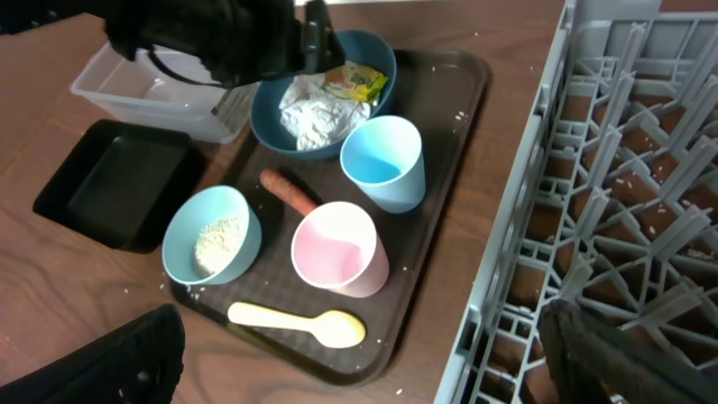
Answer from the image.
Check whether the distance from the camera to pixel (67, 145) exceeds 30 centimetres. Yes.
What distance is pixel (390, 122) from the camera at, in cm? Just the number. 34.6
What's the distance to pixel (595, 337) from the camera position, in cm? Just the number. 7.5
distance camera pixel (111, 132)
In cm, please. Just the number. 64.3
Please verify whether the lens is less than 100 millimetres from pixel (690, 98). No.
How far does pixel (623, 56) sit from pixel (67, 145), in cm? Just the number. 90.4
